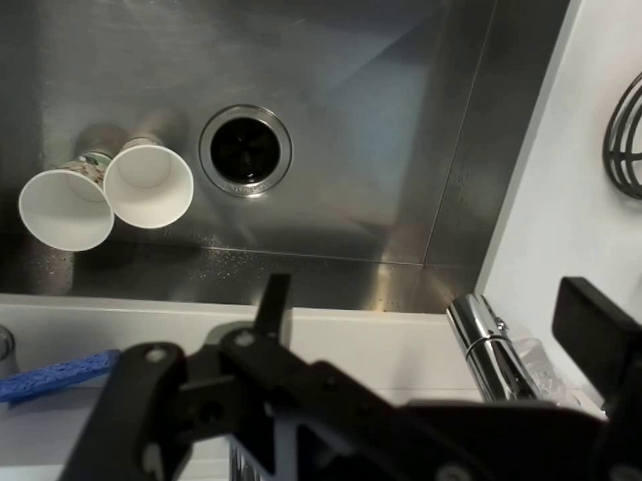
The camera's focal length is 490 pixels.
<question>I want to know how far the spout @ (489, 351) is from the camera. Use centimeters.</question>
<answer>26.3</answer>
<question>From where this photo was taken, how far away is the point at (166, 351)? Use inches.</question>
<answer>4.3</answer>
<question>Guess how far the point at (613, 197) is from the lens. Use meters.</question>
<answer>0.558</answer>
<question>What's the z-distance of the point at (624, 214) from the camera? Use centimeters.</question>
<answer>57.1</answer>
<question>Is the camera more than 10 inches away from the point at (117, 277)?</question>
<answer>yep</answer>
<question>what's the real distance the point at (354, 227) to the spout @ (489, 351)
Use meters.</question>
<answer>0.450</answer>
